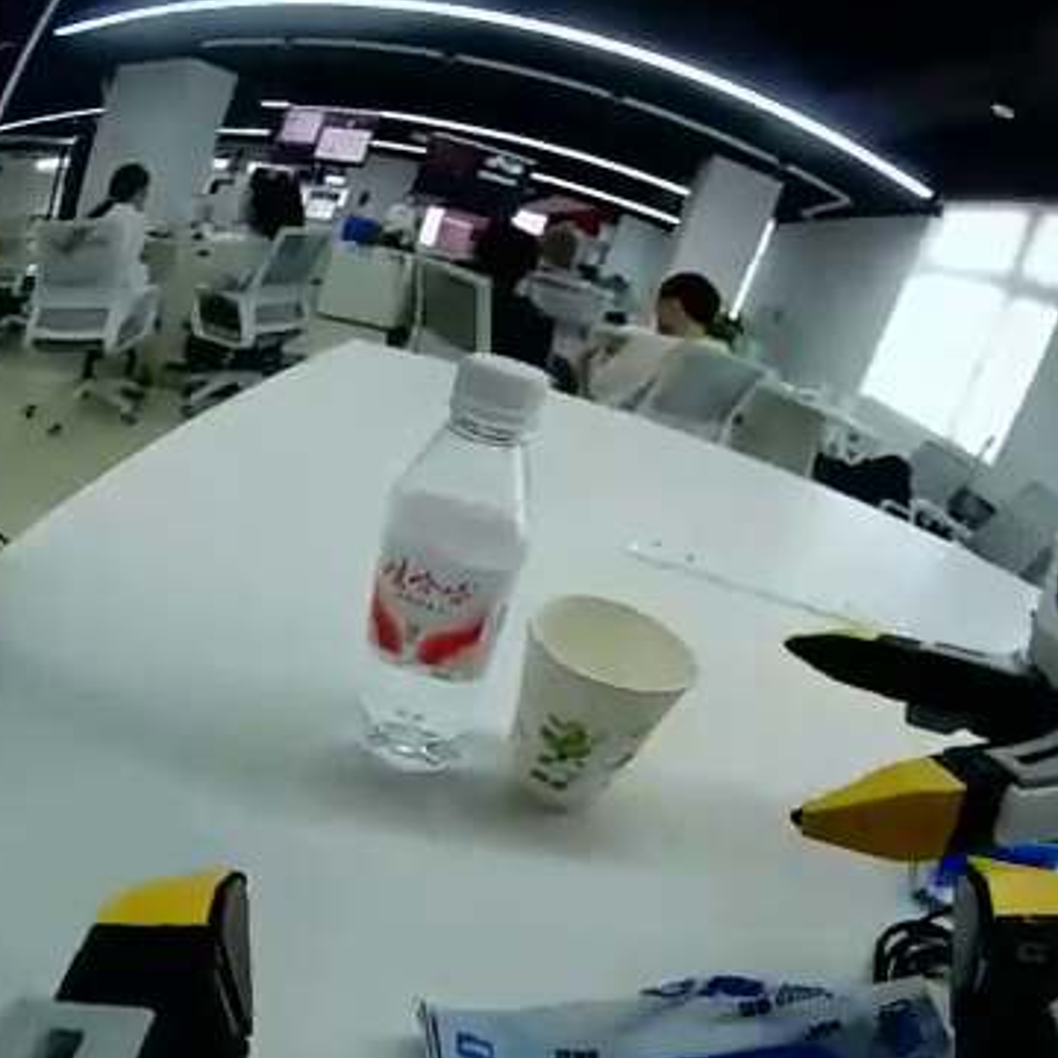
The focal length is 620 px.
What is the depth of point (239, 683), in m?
0.27
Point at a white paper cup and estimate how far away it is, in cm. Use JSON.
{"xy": [592, 697], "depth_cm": 24.2}
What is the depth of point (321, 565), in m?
0.38
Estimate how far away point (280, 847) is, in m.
0.21
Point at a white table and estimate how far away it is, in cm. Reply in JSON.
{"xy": [168, 653], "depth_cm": 27.0}
